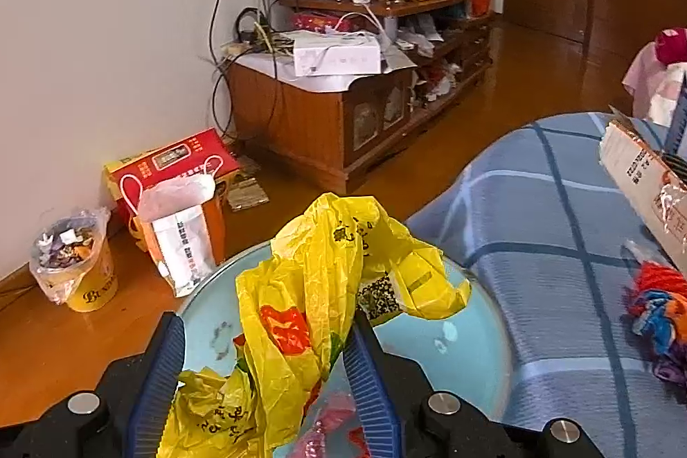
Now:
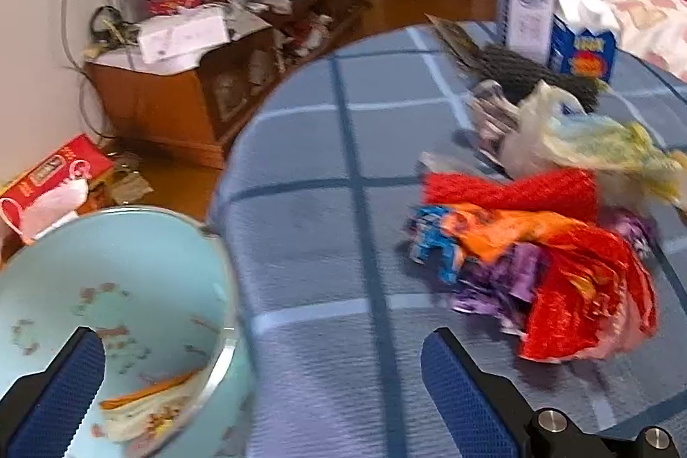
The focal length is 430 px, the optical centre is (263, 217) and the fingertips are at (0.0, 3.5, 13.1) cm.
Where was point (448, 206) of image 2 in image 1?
[668, 292]
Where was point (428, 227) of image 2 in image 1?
[654, 307]
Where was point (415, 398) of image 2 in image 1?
[642, 440]
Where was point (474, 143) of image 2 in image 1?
[656, 238]
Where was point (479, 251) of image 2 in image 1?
[682, 332]
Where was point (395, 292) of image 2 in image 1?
[624, 356]
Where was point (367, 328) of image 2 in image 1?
[611, 382]
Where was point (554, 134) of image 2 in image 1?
out of view
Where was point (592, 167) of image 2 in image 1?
out of view
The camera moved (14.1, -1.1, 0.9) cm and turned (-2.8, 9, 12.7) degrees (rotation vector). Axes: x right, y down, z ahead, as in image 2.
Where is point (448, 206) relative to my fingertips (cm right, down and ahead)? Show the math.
In image 1: (668, 292)
Lens distortion: too large to triangulate
Depth ≈ 21.3 cm
Right of the camera ≈ 9.8 cm
Down from the camera ≈ -0.6 cm
From the fingertips = (right, down, depth) − fingertips = (9.8, -0.6, 21.3) − (0.0, 3.5, 13.1) = (9.8, -4.1, 8.2) cm
Between the fingers? no
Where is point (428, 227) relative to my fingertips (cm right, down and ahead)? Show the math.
In image 1: (654, 307)
Lens distortion: too large to triangulate
Depth ≈ 21.4 cm
Right of the camera ≈ 8.7 cm
Down from the camera ≈ 0.5 cm
From the fingertips = (right, down, depth) − fingertips = (8.7, 0.5, 21.4) − (0.0, 3.5, 13.1) = (8.7, -3.0, 8.3) cm
Between the fingers? no
